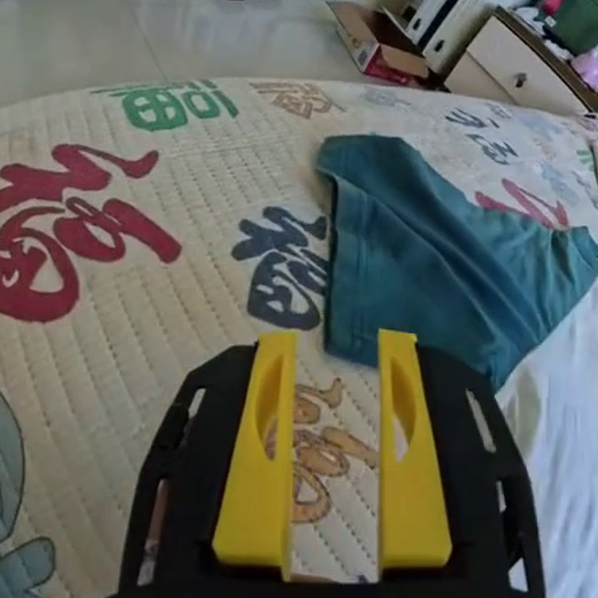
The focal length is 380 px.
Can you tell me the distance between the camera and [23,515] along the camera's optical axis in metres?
0.107

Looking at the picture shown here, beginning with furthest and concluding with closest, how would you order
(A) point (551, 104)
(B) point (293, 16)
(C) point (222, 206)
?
(B) point (293, 16), (A) point (551, 104), (C) point (222, 206)

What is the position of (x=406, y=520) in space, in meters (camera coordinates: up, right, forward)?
(-0.042, 0.020, 0.061)

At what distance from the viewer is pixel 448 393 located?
0.088 m

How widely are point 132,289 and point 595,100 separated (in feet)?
4.346

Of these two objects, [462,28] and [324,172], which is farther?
[462,28]

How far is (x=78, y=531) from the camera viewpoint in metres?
0.112

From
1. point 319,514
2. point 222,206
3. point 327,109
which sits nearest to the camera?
point 319,514

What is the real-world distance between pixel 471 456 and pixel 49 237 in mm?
192

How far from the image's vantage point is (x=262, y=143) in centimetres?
24.5

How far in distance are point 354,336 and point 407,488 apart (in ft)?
0.422

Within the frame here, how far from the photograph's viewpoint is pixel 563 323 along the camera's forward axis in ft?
0.920

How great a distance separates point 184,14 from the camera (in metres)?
1.080

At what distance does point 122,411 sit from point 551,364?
0.293 meters

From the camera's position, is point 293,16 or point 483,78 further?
point 293,16

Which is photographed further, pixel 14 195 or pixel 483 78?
pixel 483 78

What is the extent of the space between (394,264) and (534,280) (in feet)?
0.528

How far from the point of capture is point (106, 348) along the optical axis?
0.488 ft

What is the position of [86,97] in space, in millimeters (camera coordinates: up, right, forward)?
(134, -143, 211)

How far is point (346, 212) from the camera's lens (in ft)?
0.763

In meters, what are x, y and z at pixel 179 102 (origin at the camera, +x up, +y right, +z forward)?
(0.135, -0.084, 0.235)

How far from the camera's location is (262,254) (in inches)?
7.89

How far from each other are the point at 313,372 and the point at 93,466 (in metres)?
0.107
